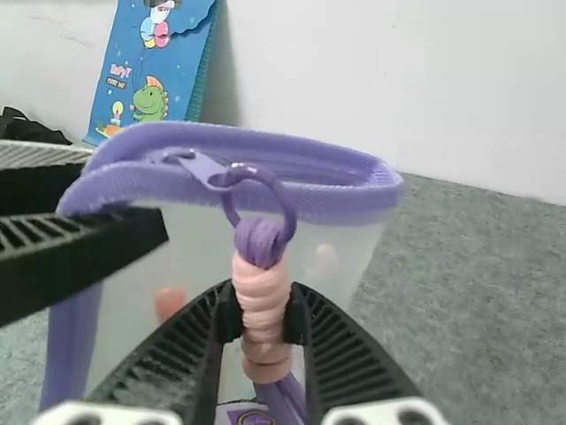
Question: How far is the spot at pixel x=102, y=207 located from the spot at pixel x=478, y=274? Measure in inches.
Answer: roughly 14.1 inches

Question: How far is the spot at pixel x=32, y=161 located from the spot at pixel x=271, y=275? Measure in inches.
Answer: roughly 3.2 inches

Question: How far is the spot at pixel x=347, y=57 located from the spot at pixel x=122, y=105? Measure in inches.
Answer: roughly 13.9 inches

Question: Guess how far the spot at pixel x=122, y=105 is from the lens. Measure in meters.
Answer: It's about 0.621 meters away.

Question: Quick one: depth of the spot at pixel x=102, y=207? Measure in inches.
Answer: Maybe 4.6 inches.

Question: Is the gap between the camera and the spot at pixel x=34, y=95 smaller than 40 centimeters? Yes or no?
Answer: No.

